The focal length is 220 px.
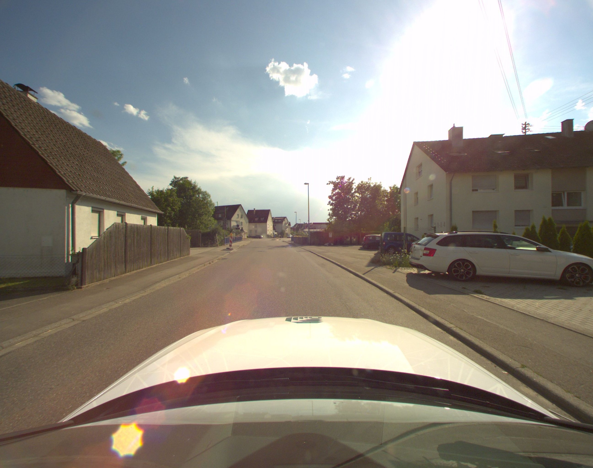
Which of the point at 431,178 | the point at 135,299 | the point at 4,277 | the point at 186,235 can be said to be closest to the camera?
the point at 135,299

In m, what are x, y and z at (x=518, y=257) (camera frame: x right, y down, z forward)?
(6.04, 0.68, 6.14)

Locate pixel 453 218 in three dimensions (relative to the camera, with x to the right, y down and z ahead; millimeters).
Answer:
(11680, -1091, 16919)

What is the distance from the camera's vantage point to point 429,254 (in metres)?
6.72

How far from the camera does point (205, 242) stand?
27.4 metres

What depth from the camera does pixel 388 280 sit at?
7.04 m

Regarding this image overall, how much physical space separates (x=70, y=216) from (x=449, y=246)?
39.6ft

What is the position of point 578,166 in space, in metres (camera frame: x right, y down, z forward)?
(19.50, -4.58, 15.59)

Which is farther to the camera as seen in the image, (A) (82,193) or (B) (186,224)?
(B) (186,224)

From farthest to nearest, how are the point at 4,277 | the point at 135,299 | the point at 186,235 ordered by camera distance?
the point at 186,235, the point at 4,277, the point at 135,299

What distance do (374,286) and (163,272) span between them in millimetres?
8626

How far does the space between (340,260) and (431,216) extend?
13117 millimetres

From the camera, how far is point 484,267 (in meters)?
6.31

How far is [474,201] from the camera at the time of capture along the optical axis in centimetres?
1666

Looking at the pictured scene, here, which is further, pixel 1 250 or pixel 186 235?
pixel 186 235

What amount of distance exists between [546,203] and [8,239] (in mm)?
28193

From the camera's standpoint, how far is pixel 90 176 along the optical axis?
9.15m

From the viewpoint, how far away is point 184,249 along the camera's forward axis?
46.7 ft

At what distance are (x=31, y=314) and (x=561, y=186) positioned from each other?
27140 millimetres

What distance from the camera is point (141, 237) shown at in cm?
906

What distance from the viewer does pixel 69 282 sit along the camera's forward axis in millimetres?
7114

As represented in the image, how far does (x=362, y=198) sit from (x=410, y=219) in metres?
13.6

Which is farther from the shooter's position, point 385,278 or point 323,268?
point 323,268
